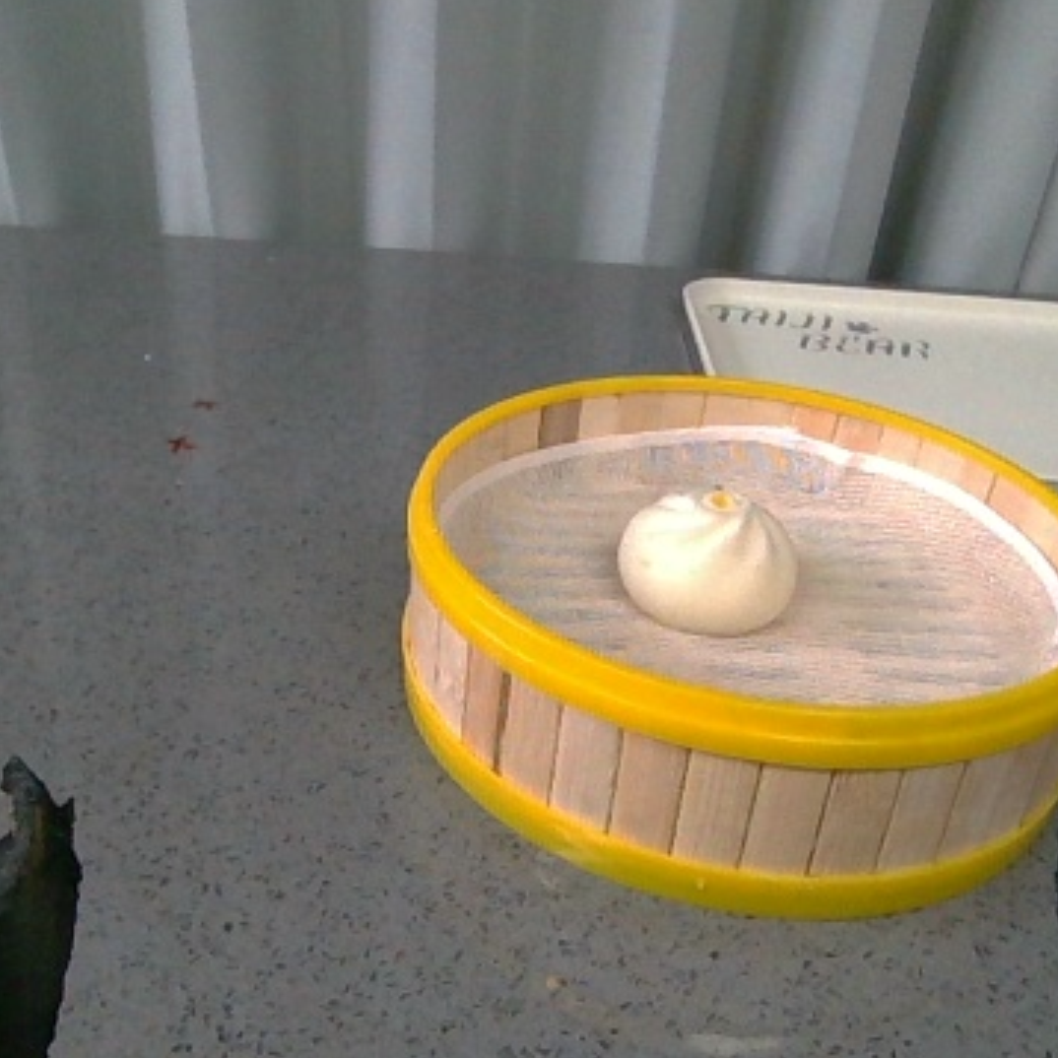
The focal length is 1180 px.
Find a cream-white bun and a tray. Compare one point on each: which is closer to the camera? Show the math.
Cream-white bun: pixel (704, 560), depth ≈ 36.8 cm
Tray: pixel (935, 353), depth ≈ 70.5 cm
Comparison: 36.8 < 70.5
Closer: cream-white bun
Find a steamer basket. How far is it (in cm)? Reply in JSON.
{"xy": [704, 796], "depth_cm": 29.7}
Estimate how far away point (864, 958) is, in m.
0.303
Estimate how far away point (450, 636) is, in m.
0.331
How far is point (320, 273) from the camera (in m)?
0.779
